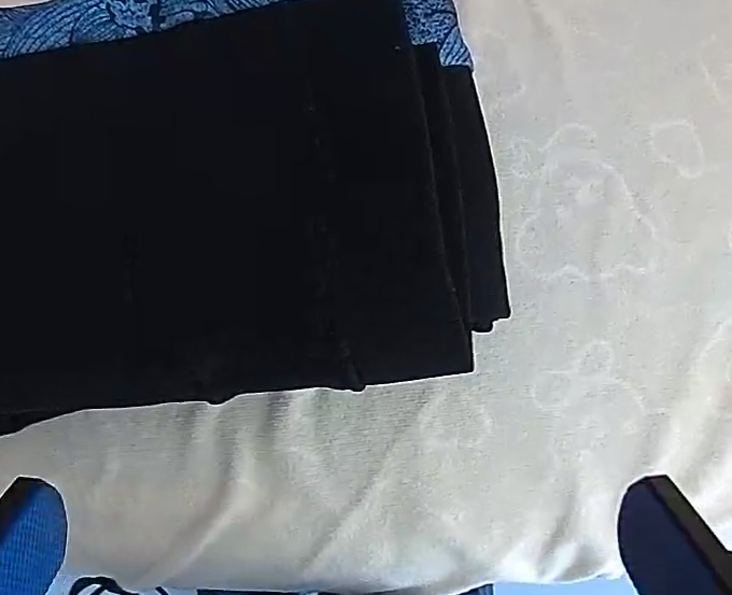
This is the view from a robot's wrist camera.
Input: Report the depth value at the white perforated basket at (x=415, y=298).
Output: no white perforated basket visible
